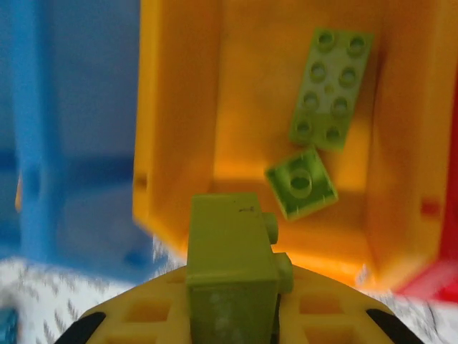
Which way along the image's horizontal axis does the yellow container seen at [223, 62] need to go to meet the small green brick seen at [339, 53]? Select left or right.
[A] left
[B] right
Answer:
B
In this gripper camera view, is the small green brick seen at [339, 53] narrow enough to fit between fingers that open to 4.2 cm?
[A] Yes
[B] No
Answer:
A
